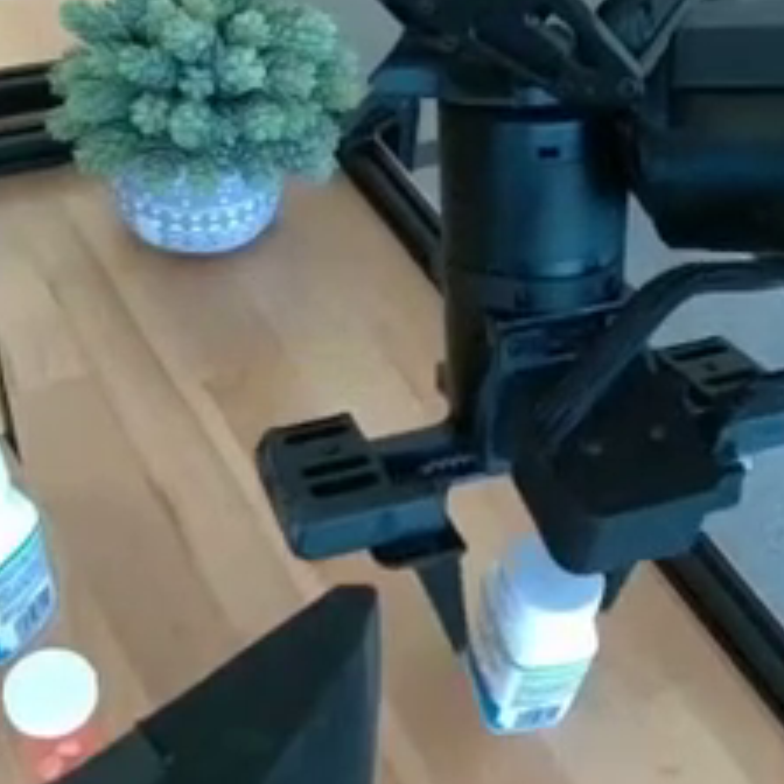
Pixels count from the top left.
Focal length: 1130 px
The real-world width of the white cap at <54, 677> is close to 0.027 m.
